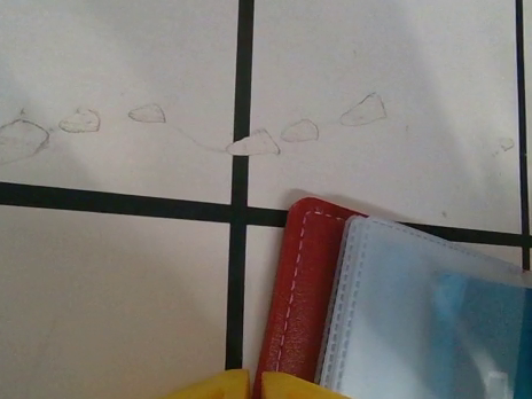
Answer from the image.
**Want the blue credit card at [508, 359] closer to the image centre? Push it from which side, right or left?**
right

**Rotating the image by a half turn, which half holds the blue credit card at [508, 359], left or right?**
left

